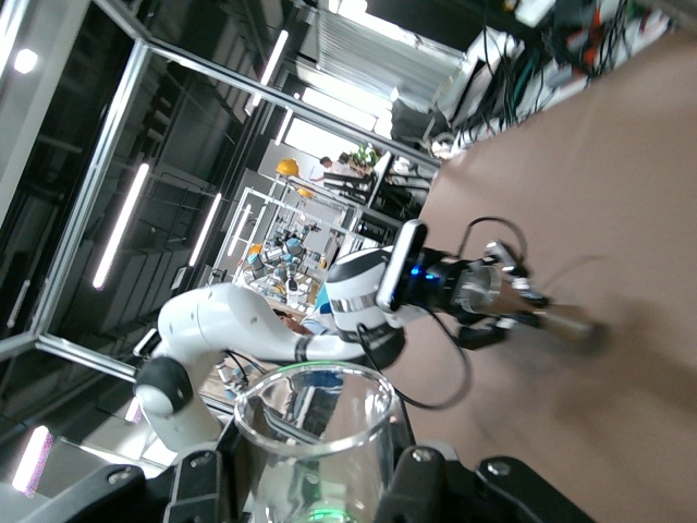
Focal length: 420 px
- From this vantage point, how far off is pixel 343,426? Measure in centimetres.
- 16.0 cm
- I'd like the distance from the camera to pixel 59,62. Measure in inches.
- 95.1 in
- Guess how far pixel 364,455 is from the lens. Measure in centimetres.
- 12.8 cm
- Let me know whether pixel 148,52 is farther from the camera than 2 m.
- no
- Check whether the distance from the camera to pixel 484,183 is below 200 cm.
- yes
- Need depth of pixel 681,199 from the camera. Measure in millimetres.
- 423 mm
